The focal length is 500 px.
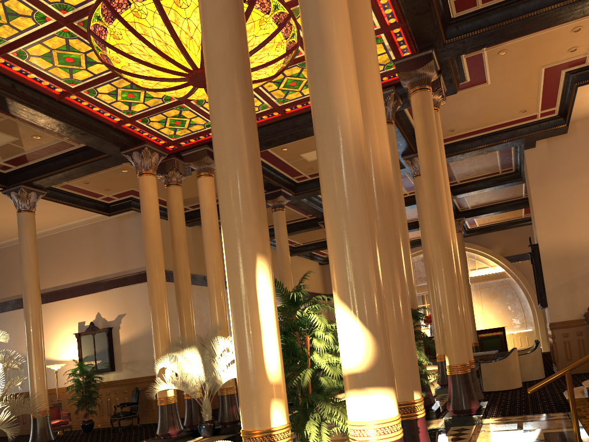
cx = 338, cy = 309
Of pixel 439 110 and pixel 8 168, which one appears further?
pixel 8 168

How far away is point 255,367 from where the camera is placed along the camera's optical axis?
11.6ft

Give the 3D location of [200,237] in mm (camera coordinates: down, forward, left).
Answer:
(-2393, 16589, 4460)

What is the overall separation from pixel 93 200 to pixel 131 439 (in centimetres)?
649

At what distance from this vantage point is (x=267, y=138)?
10419 millimetres

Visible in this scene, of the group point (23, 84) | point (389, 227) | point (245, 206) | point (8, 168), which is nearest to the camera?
point (245, 206)

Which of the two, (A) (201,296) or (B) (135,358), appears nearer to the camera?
(B) (135,358)

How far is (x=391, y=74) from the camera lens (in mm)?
8934

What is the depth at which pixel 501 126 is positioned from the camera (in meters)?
12.1

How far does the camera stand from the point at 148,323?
46.8 ft

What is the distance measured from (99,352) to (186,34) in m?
10.8

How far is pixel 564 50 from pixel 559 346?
684cm

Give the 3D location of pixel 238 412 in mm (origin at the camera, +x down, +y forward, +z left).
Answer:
(2077, 10170, 1912)

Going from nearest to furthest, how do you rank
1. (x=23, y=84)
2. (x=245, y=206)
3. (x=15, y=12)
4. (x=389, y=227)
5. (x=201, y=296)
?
(x=245, y=206), (x=389, y=227), (x=15, y=12), (x=23, y=84), (x=201, y=296)

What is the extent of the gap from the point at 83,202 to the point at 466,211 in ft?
45.1

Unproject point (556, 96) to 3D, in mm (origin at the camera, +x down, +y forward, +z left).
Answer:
(-4639, 10889, -4783)

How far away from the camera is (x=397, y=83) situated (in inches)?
367

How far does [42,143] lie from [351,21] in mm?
8264

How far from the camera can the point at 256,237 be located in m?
3.64

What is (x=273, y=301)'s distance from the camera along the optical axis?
3.68 m

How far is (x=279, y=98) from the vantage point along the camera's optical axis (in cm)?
937

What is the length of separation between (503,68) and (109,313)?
12.1 meters
